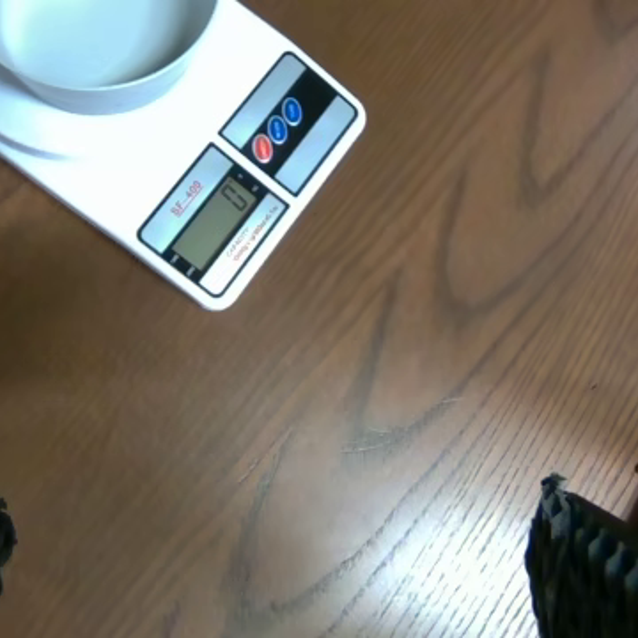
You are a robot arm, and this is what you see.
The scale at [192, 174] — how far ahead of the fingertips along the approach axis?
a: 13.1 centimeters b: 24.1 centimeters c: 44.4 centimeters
b

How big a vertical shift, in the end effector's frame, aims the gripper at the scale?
up 0.6 centimeters

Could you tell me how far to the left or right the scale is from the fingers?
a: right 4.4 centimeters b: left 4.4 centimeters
b

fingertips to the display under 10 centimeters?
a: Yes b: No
b

